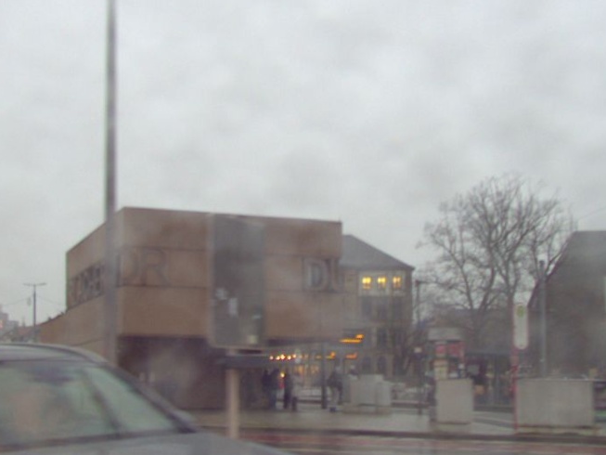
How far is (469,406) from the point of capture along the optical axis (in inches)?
899

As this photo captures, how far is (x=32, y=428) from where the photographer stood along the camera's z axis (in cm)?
524

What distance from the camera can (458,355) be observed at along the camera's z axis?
28.4 m

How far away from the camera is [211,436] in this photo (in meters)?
4.81

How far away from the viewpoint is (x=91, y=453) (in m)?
3.78

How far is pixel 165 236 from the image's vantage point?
3501 centimetres

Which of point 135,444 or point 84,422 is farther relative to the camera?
point 84,422

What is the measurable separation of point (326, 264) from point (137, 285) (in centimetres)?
795

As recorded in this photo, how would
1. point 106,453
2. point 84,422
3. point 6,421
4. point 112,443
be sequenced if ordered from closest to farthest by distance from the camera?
point 106,453, point 112,443, point 6,421, point 84,422

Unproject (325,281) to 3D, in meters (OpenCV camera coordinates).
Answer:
(0.83, 2.15, 37.53)

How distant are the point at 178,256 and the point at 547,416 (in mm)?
17270

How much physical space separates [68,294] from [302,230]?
46.5ft

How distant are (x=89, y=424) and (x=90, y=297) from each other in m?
35.8

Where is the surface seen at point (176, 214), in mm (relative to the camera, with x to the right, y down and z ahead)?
(-4851, -492, 35418)

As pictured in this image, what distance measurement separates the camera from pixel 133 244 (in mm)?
34392

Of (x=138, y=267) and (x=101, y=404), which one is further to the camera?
(x=138, y=267)

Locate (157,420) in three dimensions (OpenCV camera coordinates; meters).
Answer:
(-0.82, 1.05, 5.07)

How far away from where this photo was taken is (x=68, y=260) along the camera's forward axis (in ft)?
148

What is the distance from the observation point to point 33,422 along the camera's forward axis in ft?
17.3

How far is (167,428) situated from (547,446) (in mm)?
18223

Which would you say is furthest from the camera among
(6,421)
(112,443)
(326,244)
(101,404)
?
(326,244)

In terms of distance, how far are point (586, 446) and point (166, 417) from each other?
15.6m

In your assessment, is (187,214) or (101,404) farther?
(187,214)
